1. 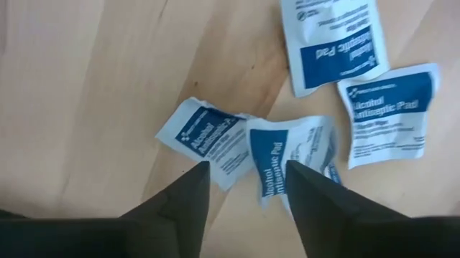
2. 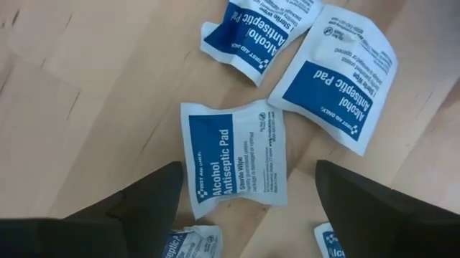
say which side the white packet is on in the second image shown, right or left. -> Right
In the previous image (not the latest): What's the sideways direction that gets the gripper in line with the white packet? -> Right
